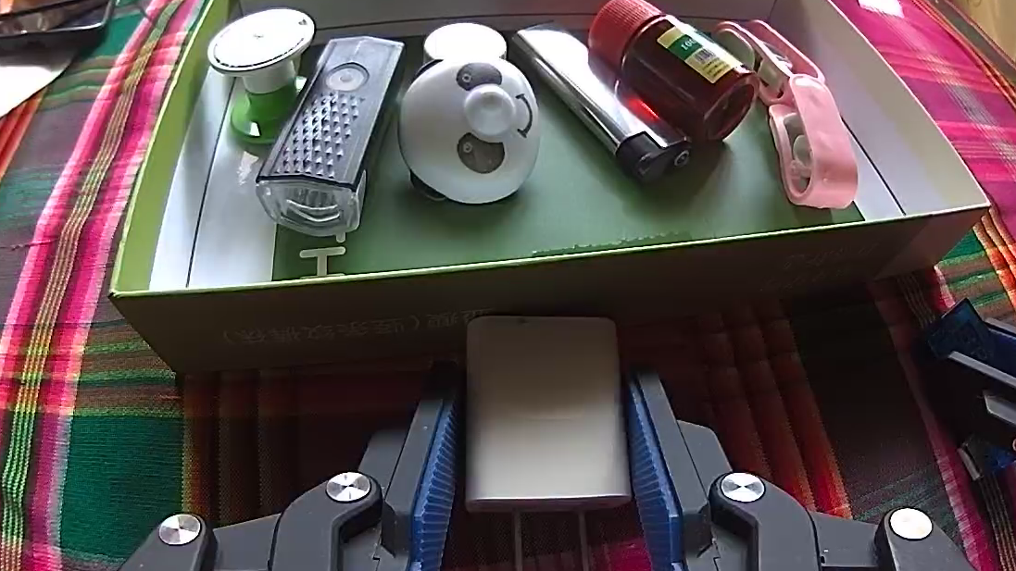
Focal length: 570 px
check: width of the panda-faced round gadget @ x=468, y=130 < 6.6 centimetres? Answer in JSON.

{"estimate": true}

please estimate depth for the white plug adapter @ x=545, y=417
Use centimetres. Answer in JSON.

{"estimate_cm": 10.8}

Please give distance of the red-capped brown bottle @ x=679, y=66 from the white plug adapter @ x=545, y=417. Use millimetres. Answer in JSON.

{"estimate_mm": 117}

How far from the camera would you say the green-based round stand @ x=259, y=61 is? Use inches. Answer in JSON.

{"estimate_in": 5.7}

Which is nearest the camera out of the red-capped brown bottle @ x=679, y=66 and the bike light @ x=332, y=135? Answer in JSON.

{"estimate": "bike light"}

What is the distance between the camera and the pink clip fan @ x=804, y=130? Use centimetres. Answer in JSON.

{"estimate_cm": 16.8}

